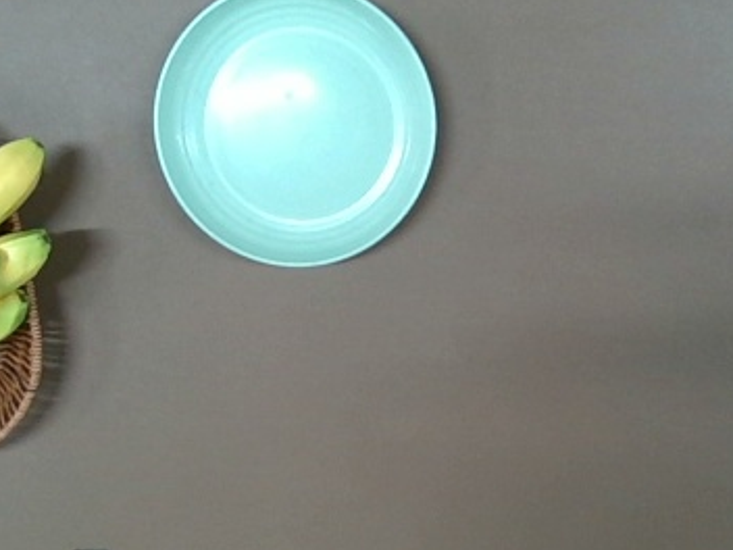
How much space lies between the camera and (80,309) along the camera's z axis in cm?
63.1

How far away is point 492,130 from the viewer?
584 millimetres

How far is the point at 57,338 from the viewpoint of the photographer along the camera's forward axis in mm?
637

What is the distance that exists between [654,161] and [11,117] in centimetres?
47.3

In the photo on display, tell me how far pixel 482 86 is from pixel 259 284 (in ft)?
0.72

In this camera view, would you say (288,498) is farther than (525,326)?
Yes

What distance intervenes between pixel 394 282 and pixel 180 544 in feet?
0.93

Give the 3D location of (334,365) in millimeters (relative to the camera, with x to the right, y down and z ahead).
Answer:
(-24, 70, 625)

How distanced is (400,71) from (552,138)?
0.12 m

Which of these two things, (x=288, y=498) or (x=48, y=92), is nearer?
(x=48, y=92)

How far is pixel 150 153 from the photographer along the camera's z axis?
0.60 metres

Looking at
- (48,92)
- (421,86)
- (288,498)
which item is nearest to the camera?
(421,86)

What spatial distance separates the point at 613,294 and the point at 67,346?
0.42 m

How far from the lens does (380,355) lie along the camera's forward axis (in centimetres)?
62.1

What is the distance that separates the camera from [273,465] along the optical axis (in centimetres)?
64.4

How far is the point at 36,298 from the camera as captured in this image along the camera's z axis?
0.63m

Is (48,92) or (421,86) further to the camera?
(48,92)

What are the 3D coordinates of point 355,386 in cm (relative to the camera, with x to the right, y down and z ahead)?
(-0.8, 8.7, 62.7)

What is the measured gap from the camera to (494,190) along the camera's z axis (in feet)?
1.94

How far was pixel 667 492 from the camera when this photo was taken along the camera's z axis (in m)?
0.63

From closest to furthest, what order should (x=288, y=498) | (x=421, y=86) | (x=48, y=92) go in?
(x=421, y=86)
(x=48, y=92)
(x=288, y=498)

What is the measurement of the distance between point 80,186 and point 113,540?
29.1 centimetres

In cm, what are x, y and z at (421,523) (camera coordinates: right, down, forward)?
(4.5, 20.1, 64.5)
